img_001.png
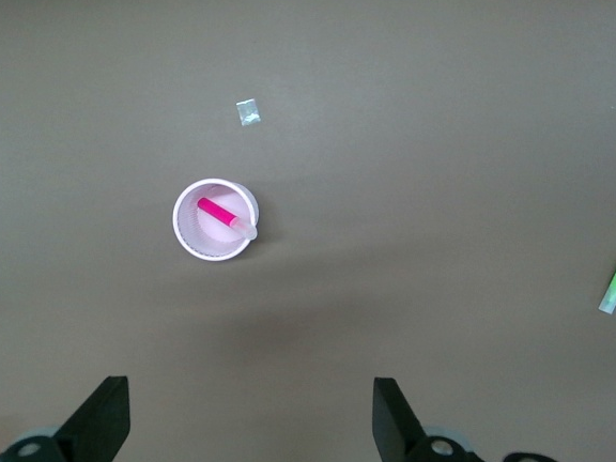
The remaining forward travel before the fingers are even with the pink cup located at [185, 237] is 29.8 centimetres.
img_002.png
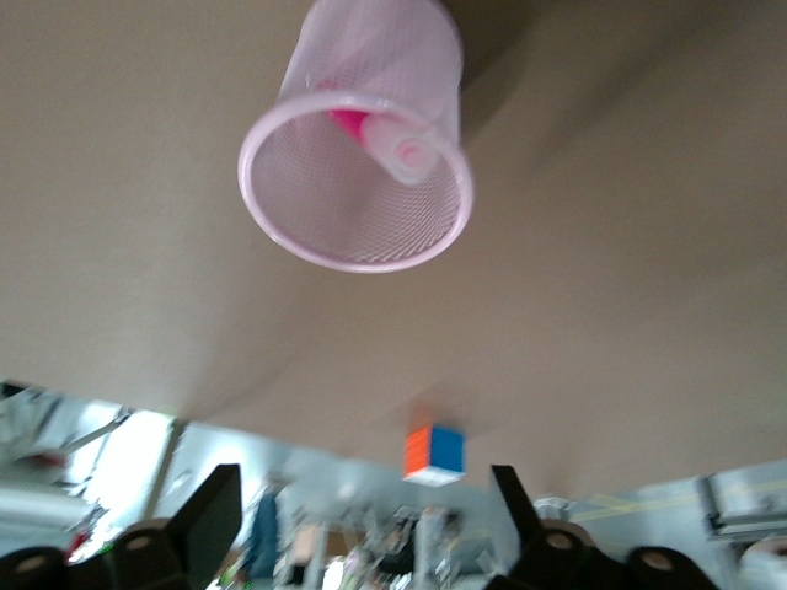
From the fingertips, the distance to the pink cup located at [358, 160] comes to 15.3 centimetres.
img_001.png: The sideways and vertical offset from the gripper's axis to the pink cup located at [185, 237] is 9.4 centimetres left and 2.8 centimetres up.
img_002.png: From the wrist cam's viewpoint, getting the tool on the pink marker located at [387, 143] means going up.
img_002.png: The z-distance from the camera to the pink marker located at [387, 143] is 20.3 centimetres.
